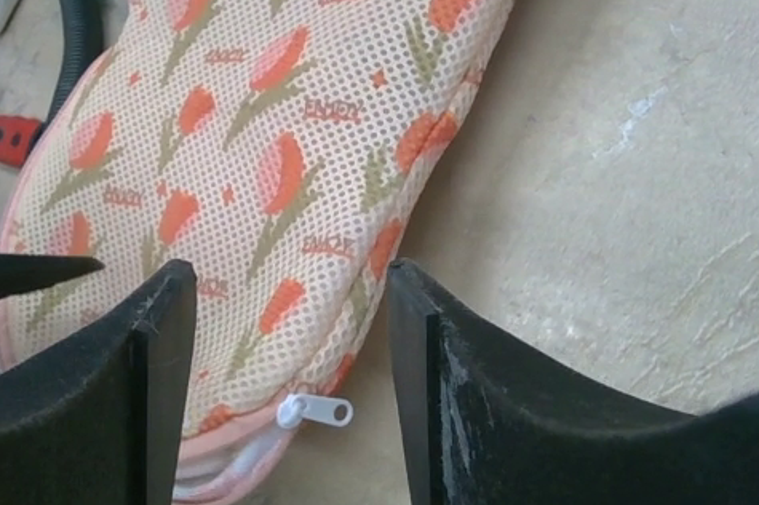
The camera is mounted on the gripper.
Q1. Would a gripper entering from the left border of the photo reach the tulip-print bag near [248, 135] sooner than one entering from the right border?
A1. yes

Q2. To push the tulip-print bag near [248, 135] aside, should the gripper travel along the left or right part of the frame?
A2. left

